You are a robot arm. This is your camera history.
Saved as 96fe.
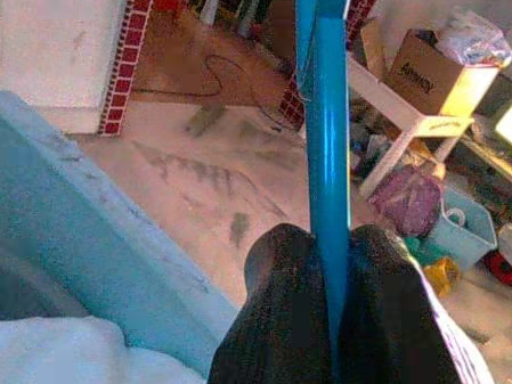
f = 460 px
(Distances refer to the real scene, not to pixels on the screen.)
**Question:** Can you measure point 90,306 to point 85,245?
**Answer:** 4.3 centimeters

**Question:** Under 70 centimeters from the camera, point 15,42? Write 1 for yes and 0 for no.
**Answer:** 0

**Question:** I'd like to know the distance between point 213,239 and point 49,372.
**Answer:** 107.9 centimeters

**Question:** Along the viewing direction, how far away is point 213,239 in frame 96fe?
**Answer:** 130.2 centimeters

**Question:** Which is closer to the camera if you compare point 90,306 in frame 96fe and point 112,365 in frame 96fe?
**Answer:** point 112,365 in frame 96fe

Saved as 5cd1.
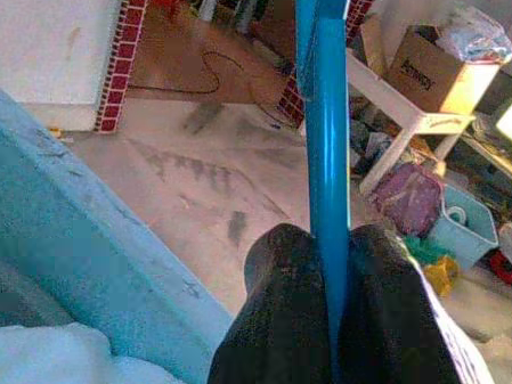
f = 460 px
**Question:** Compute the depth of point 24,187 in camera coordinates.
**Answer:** 31.3 centimeters

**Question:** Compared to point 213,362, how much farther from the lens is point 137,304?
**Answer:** 19.8 centimeters

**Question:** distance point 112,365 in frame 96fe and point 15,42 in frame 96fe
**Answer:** 116.8 centimeters

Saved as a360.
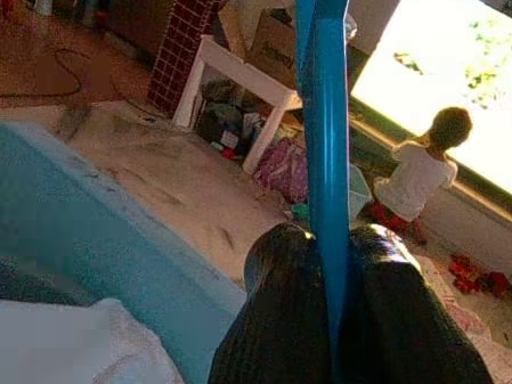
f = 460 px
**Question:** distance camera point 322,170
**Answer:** 8.5 centimeters

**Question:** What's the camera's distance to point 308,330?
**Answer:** 6.4 centimeters

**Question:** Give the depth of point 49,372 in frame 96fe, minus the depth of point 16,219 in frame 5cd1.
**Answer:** -9.8 centimeters

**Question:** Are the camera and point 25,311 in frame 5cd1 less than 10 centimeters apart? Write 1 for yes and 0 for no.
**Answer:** 0

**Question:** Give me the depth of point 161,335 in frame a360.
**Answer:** 36.2 centimeters

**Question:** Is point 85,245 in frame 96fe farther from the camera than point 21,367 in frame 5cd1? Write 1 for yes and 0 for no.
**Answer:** 1

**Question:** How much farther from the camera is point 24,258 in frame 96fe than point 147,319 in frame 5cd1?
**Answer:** 9.5 centimeters

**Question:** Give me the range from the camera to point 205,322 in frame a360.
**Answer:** 35.0 centimeters

